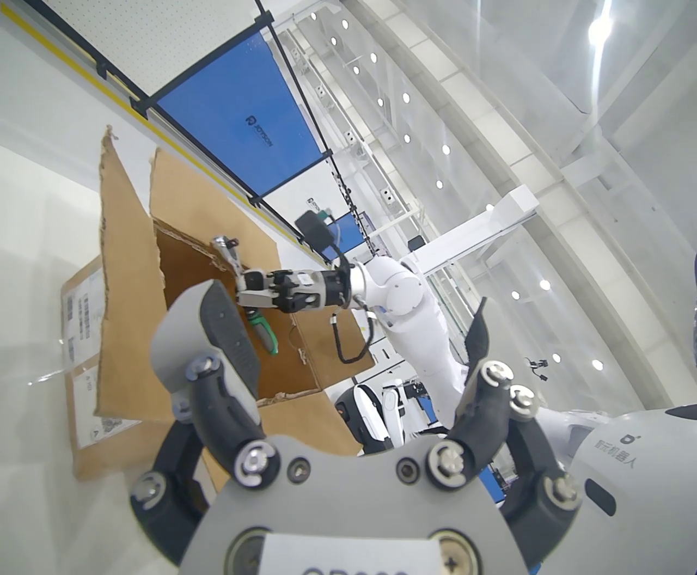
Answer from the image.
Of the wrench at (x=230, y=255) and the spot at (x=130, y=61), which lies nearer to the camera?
the wrench at (x=230, y=255)
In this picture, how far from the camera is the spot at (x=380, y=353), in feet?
10.7 feet
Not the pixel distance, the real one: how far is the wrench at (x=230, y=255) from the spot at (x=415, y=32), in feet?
22.8 feet
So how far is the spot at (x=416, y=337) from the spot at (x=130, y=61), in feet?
8.1 feet
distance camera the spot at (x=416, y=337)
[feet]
1.5 feet
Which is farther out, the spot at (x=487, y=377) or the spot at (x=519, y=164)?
the spot at (x=519, y=164)
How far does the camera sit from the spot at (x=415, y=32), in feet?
16.2 feet
